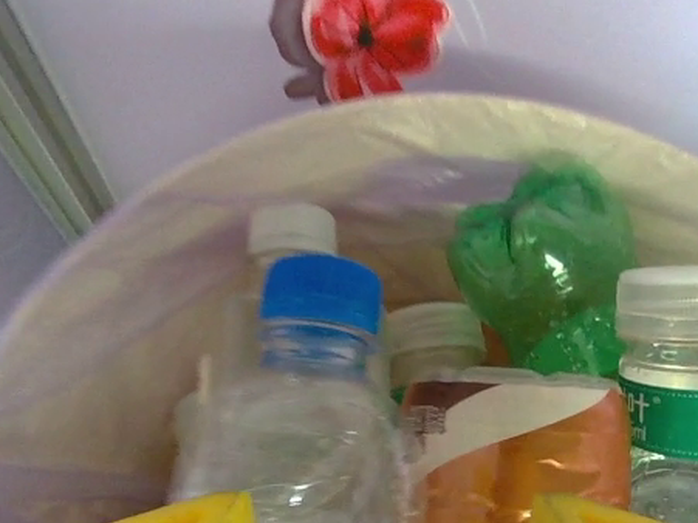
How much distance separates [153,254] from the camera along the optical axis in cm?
19.0

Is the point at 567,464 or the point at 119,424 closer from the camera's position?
the point at 567,464

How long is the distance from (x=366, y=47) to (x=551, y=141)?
0.459ft

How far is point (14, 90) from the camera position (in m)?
0.361

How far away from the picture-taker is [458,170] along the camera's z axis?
0.223 metres

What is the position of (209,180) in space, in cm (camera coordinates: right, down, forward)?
(-4.3, -2.5, 19.2)

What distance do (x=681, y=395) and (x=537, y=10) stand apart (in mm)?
197

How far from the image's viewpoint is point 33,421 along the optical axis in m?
0.169

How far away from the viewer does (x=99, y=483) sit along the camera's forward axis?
0.197 m

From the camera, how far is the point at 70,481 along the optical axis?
183mm

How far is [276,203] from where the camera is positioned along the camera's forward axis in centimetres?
21.3

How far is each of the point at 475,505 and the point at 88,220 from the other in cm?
40.2

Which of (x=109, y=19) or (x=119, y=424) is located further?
(x=109, y=19)

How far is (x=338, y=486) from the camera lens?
134 mm

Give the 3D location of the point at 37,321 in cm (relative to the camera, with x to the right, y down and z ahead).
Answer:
(-8.1, 1.6, 16.3)

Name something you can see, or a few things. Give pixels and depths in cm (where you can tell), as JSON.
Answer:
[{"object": "blue-capped clear bottle", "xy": [310, 418]}, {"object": "crumpled green bottle", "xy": [547, 256], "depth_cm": 19.4}, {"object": "bin", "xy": [353, 124], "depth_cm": 20.5}, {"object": "amber bottle", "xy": [508, 488], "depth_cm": 12.7}]

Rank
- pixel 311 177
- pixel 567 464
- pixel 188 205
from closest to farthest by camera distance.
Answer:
pixel 567 464, pixel 188 205, pixel 311 177

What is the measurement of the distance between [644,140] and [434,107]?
0.226 feet
